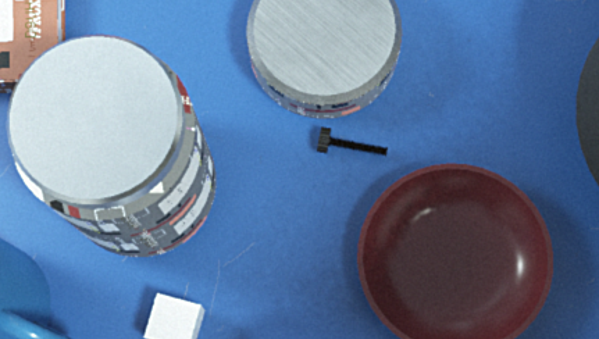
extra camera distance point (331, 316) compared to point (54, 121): 0.110 metres.
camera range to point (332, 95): 0.558 metres.
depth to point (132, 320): 0.565 metres.
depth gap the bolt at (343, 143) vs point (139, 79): 0.120 metres.
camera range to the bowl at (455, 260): 0.567 metres.
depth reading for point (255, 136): 0.589 metres.
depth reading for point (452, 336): 0.550 metres.
